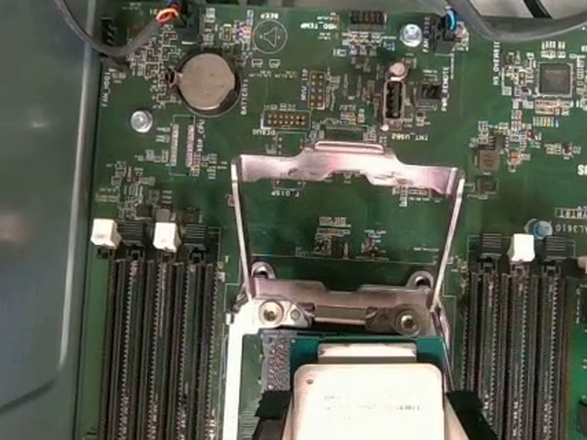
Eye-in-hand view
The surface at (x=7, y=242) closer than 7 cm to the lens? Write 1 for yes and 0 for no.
0

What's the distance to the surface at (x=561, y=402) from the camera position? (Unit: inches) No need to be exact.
7 in

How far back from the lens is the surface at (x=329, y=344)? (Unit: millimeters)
161 mm

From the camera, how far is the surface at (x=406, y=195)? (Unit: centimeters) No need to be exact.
19 cm

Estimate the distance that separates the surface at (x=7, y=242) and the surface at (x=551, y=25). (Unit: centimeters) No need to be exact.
18 cm

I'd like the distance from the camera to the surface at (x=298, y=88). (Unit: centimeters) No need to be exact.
19 cm

